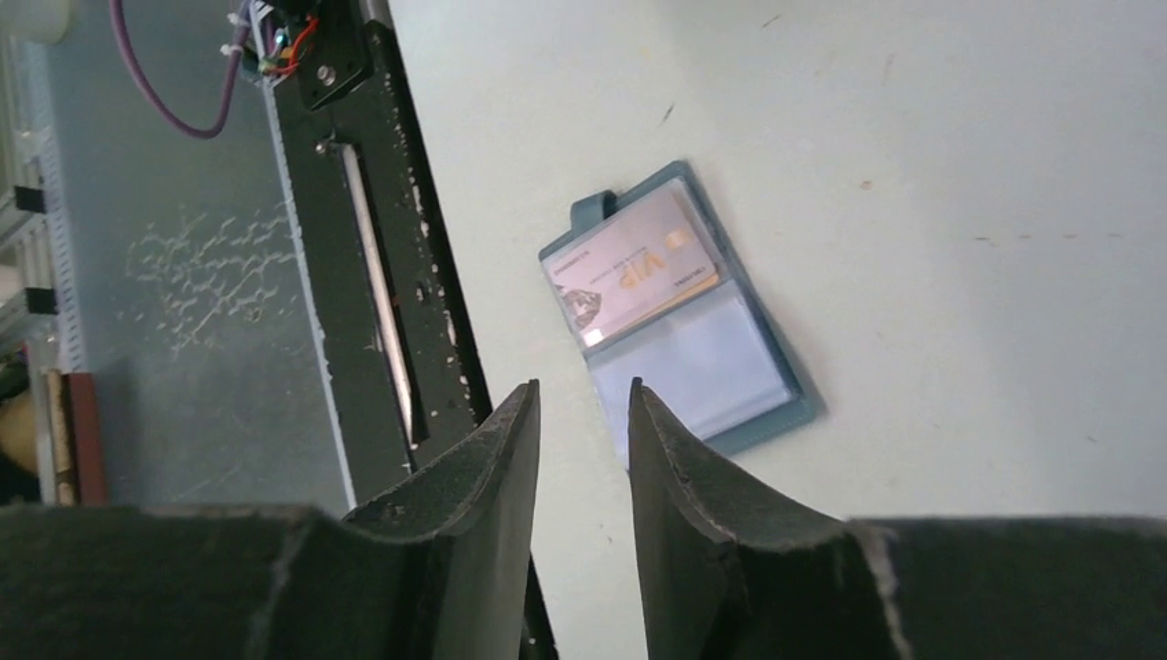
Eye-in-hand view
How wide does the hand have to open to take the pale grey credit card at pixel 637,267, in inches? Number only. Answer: 2.3
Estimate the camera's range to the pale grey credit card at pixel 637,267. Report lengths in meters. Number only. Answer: 0.329
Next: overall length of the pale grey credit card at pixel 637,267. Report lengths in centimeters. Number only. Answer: 8.5
